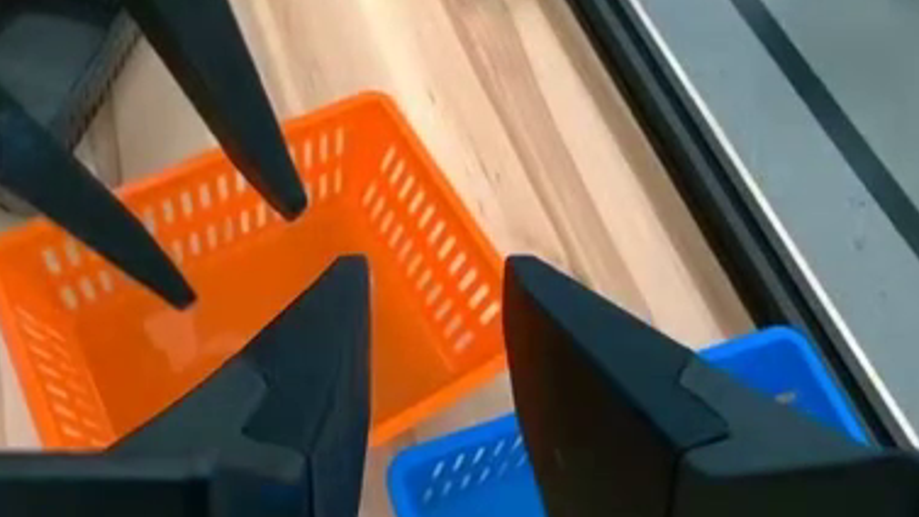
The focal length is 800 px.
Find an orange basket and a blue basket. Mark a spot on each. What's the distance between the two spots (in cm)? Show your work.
Orange basket: pixel (110, 352), depth ≈ 29.5 cm
Blue basket: pixel (461, 481), depth ≈ 26.7 cm
Gap in the image plane ≈ 13.3 cm
Depth gap = 29.5 − 26.7 = 2.8 cm
Total distance = √(gap in the image plane² + depth gap²) = √(13.3² + 2.8²) = 13.6 cm
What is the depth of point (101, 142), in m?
0.347
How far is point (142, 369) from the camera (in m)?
0.294
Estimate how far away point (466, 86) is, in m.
0.391
